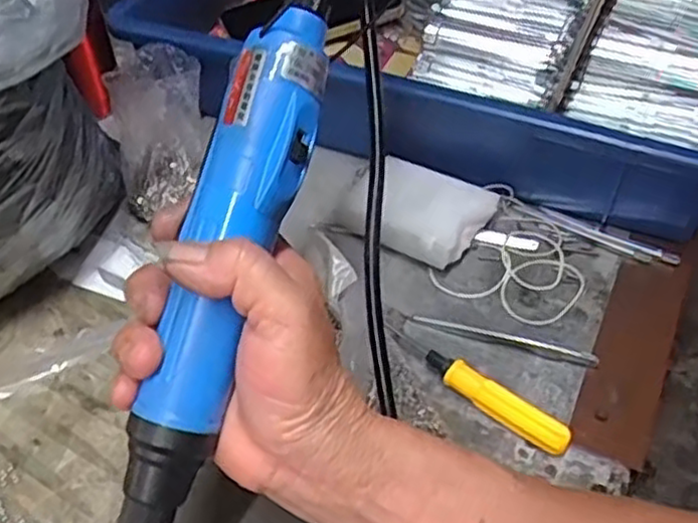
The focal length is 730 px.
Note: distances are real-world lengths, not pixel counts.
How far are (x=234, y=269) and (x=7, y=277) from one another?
19.4cm

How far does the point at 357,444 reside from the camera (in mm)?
262

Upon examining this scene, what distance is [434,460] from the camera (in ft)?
0.88

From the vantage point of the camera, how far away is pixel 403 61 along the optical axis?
22.72 inches

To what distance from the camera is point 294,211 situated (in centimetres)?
47.9

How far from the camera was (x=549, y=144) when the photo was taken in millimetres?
425

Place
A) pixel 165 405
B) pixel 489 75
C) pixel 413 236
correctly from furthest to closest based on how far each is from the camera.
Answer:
pixel 489 75
pixel 413 236
pixel 165 405

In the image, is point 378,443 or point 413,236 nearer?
point 378,443

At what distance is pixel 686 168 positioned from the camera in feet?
1.29

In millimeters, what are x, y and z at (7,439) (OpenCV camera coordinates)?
(-174, 91, 374)

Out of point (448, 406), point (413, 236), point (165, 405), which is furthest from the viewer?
point (413, 236)

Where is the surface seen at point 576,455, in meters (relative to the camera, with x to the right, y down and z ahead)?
(0.112, 0.095, 0.360)

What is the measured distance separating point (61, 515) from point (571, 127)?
33.3cm

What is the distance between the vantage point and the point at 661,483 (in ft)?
3.35

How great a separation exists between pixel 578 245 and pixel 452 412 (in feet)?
0.47

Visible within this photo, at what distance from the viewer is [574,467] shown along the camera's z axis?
358mm

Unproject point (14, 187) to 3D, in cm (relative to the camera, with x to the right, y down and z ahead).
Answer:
(-15.5, -3.4, 34.0)

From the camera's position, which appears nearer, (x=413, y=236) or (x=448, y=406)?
(x=448, y=406)

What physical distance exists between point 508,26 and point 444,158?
118mm

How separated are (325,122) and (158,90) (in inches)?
4.47

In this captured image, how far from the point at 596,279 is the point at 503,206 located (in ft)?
0.25

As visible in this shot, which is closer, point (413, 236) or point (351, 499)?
point (351, 499)

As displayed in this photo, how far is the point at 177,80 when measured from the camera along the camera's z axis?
44.3cm
